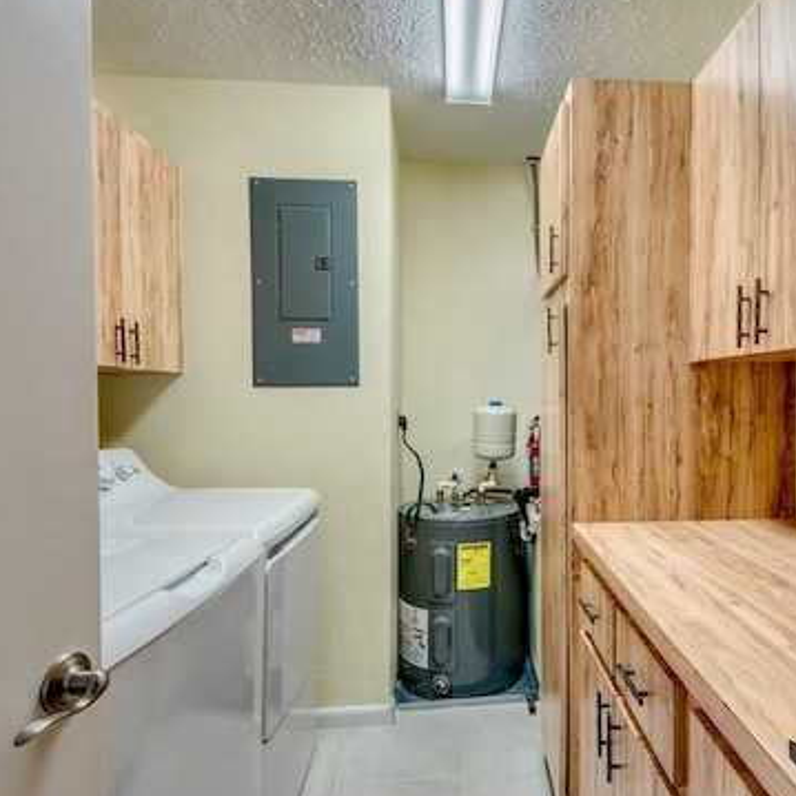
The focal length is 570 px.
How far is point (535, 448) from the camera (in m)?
2.772
